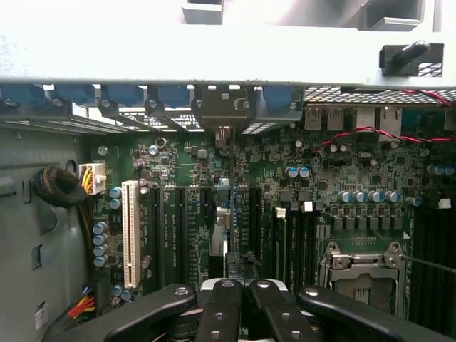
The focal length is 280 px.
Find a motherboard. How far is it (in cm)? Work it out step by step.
Location: (315, 206)
Endpoints: (93, 201), (413, 214)
Apparent size = sqrt((413 - 93)^2 + (214 - 201)^2) = 320 px
Physical size: about 27.4 cm
Depth = focal length * physical size / apparent size = 280 * 27.4 / 320 = 24.0 cm
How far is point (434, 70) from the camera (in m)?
0.084
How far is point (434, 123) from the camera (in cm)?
23.2
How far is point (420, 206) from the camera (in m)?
0.239
